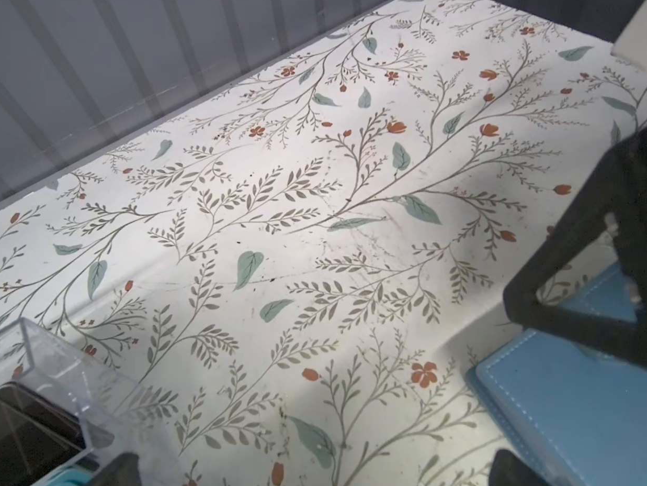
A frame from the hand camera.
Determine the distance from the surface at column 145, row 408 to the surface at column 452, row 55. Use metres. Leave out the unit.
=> 0.390
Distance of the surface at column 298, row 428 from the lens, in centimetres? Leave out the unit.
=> 18.4
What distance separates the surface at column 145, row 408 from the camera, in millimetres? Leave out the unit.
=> 199
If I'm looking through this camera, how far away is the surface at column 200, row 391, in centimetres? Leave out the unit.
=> 20.2
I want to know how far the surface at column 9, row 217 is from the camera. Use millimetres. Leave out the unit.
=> 309
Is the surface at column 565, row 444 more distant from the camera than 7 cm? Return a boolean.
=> True
